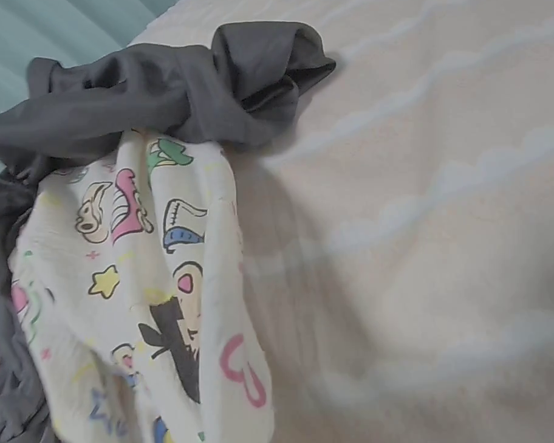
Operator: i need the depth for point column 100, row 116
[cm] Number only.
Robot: 18.2
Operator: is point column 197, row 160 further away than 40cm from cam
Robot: no
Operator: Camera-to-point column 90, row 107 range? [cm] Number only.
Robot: 18.1
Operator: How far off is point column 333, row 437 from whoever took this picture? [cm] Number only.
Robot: 11.0
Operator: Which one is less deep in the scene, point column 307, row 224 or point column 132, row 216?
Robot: point column 132, row 216
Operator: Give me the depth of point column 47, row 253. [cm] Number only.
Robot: 15.7
